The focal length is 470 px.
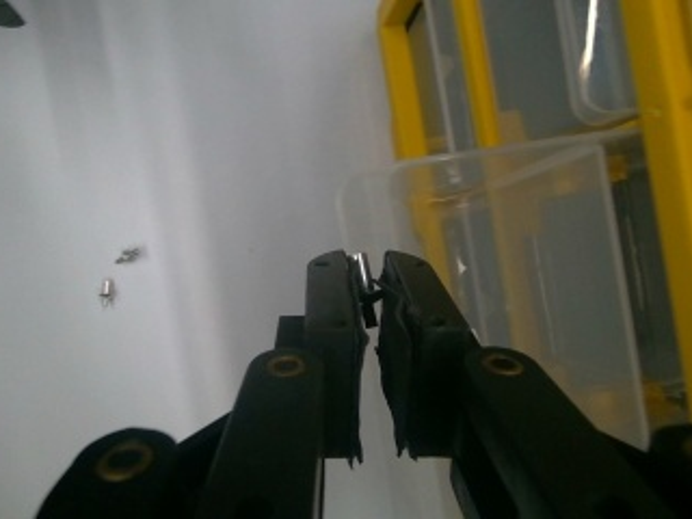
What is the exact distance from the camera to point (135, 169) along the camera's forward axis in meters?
0.305

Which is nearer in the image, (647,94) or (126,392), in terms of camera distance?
(647,94)

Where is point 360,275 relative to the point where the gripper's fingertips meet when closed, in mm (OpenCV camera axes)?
(0, -2, 8)

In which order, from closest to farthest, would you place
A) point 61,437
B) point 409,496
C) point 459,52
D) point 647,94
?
point 647,94 < point 459,52 < point 61,437 < point 409,496

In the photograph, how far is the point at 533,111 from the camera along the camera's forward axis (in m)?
0.197

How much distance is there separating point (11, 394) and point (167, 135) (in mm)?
196

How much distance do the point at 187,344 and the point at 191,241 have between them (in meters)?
0.070

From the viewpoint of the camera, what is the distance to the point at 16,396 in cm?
29.0

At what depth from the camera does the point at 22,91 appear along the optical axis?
293mm

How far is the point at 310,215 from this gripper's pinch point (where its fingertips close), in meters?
0.218

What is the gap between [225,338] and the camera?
31.5 cm

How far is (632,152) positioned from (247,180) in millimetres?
231

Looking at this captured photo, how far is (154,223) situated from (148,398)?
0.117 meters

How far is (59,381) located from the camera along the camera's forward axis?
295 millimetres

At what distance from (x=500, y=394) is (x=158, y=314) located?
28.2cm

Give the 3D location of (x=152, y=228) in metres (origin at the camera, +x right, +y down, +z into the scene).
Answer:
(-0.129, -0.021, 0.307)

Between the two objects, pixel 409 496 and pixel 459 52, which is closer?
pixel 459 52

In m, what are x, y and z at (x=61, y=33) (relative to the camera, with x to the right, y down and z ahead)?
(-0.187, -0.149, 0.297)

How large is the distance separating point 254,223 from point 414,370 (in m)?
0.251

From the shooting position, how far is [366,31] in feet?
1.094

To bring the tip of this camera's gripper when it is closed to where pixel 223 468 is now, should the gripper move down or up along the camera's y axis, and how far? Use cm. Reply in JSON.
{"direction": "down", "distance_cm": 1.8}

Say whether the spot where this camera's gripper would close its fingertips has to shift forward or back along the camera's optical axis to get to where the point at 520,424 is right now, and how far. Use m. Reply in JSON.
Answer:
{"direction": "back", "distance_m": 0.052}

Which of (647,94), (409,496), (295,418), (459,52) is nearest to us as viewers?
(295,418)

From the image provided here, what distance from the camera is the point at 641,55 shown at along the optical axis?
0.131 metres

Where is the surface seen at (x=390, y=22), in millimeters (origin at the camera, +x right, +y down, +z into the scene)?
(28, -154, 306)

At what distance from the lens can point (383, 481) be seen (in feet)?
1.094
